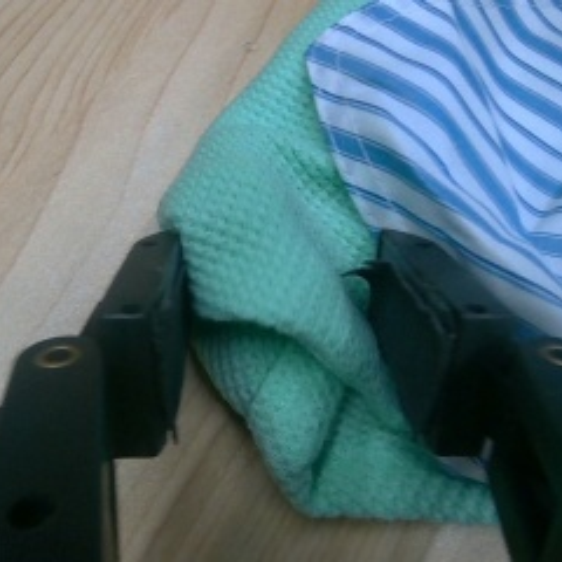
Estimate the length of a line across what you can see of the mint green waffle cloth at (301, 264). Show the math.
Real size ≈ 9.3 cm
Edges: (255, 84), (366, 517)
Size in the image = √((366 − 255)² + (517 − 84)²) = 447 px
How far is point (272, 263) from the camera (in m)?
0.091
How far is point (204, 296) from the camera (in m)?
0.091
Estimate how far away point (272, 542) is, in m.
0.095
